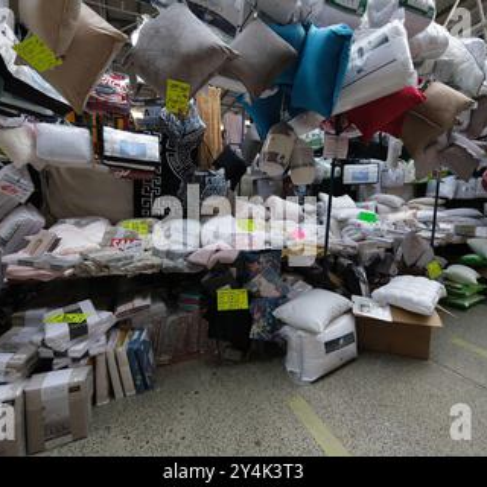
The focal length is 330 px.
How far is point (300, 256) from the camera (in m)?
2.649
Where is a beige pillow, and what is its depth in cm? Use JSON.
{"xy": [85, 58], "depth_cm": 145.1}
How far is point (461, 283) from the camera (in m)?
3.381
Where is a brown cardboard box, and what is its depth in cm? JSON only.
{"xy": [397, 334], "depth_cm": 249.1}
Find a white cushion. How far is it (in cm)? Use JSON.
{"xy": [312, 311], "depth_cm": 224.5}
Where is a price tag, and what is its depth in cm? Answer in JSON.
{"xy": [37, 54], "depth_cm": 136.5}
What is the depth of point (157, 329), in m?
2.442
